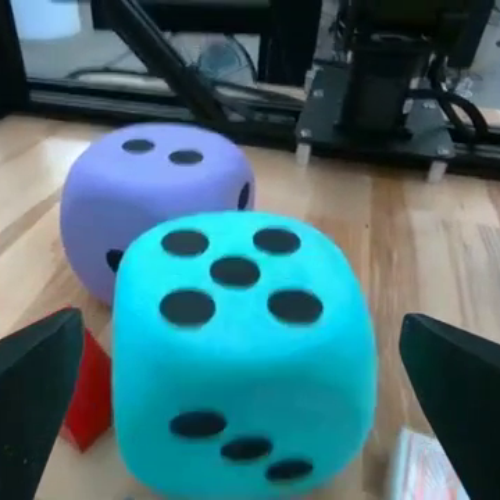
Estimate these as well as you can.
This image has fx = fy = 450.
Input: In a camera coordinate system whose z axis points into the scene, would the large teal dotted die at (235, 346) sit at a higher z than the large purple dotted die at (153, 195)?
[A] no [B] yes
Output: [A]
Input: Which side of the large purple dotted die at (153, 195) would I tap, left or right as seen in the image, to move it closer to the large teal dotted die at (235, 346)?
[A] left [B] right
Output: [A]
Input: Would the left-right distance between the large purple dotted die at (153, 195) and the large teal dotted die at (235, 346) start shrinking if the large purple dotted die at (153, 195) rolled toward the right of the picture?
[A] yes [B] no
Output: [A]
